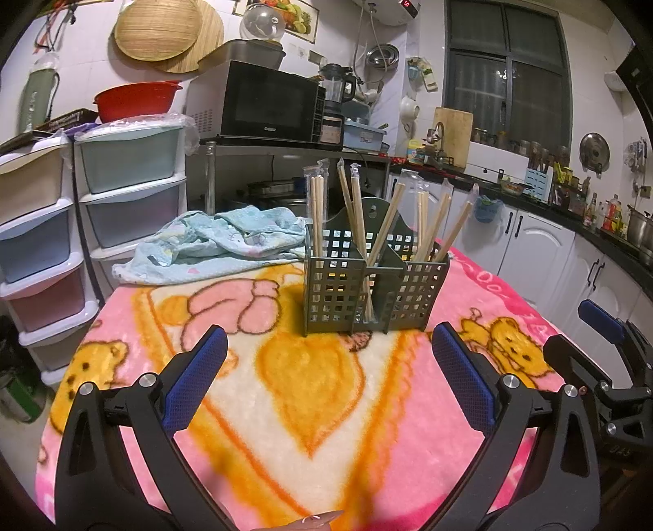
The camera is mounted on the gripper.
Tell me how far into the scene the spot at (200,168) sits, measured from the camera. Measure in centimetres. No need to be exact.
The camera is separated from the spot at (200,168) by 94 centimeters.

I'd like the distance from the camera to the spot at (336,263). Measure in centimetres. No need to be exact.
The spot at (336,263) is at a depth of 27 centimeters.

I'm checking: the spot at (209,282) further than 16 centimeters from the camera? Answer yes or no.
Yes

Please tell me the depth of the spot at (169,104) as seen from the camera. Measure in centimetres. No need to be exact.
The spot at (169,104) is at a depth of 54 centimeters.

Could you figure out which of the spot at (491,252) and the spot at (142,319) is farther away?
Seen from the camera, of the spot at (491,252) and the spot at (142,319) the further one is the spot at (491,252).

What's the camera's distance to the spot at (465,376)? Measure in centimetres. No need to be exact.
Measured from the camera, the spot at (465,376) is 7 centimeters away.

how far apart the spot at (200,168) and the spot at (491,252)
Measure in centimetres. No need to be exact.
The Euclidean distance from the spot at (200,168) to the spot at (491,252) measures 157 centimeters.

